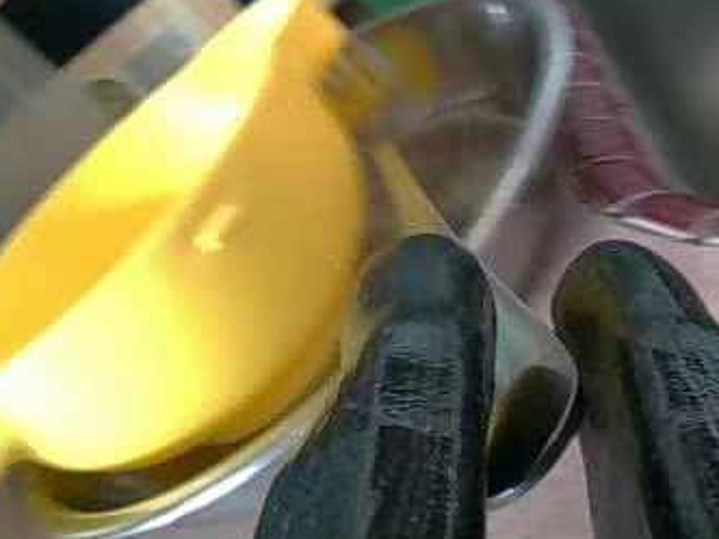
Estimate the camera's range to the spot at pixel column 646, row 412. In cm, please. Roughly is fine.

~7 centimeters

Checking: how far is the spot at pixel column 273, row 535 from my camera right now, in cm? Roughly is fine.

~6 centimeters

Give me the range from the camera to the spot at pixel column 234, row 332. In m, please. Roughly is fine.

~0.17 meters

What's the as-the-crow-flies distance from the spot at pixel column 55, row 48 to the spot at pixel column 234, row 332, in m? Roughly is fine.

~0.22 meters

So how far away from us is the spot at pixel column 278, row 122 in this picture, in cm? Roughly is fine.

~17 centimeters

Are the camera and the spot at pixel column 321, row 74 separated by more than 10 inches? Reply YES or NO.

NO

